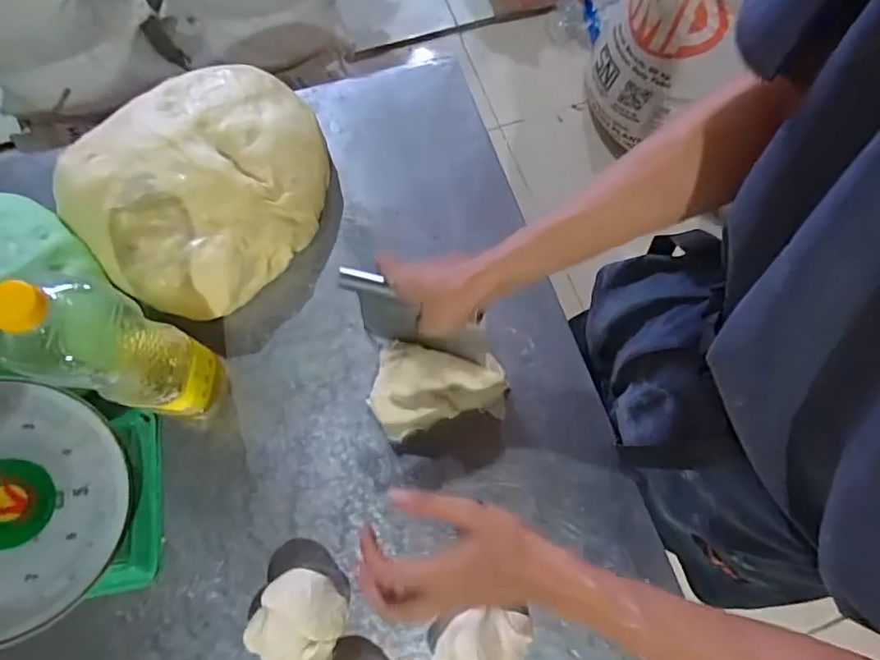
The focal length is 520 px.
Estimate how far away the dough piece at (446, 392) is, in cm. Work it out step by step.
Opposite edges: (369, 392), (507, 392)
True size ≈ 14.5 cm
Size in pixels = 507 − 369 = 138 px
Depth = focal length × true size ÷ size in pixels = 520 × 14.5 ÷ 138 = 54.6 cm
